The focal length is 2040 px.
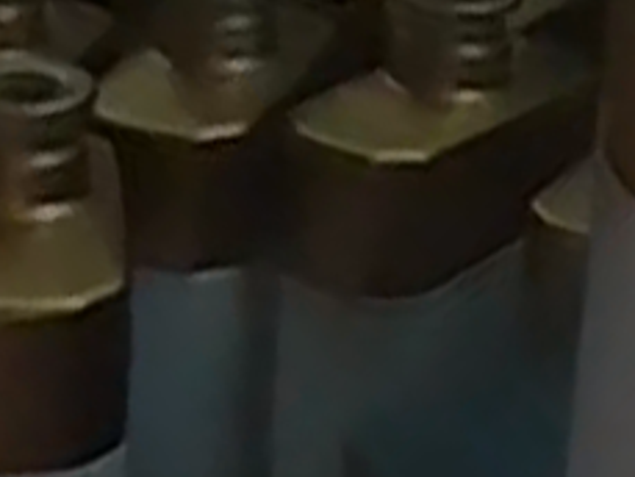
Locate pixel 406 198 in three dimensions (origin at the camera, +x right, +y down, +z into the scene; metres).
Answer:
(0.024, -0.011, 0.559)

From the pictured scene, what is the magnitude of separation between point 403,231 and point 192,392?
0.252ft

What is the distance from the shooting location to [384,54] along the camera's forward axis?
1.891ft

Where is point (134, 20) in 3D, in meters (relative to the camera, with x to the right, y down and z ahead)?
(-0.052, -0.063, 0.592)

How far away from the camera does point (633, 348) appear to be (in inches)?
14.32

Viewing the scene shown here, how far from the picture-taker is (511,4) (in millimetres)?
566

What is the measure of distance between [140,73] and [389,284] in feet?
0.30

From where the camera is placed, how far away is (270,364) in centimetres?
58.4

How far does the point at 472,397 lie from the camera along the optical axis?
0.57 meters

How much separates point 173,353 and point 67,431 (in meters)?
0.10

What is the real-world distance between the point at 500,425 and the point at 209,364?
84 mm

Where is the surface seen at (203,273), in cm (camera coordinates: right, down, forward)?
(-3.1, 0.9, 56.6)

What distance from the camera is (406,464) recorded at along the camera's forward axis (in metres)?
0.59

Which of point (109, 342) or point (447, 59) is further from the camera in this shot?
point (447, 59)

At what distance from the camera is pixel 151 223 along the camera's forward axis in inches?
21.83

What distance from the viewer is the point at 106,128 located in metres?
0.54

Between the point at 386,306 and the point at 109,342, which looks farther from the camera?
the point at 386,306

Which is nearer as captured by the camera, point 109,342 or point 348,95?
point 109,342

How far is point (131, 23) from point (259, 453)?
0.13m

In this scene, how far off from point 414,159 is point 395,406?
3.04 inches

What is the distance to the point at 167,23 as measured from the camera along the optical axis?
1.909 feet
